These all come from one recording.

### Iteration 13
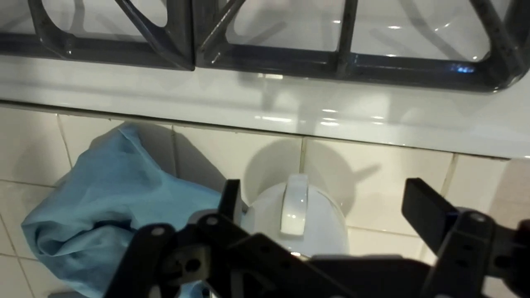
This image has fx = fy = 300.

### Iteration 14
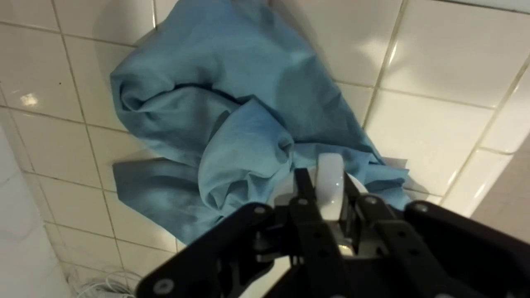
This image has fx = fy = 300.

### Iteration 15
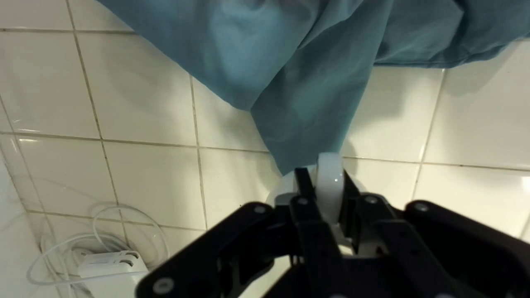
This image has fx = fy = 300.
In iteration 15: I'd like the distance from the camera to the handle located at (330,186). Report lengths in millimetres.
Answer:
143
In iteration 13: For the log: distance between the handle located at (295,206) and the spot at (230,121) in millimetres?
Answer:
108
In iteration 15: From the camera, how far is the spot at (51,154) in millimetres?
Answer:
362
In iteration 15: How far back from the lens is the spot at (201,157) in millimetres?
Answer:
327
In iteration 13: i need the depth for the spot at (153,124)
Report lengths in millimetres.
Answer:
257
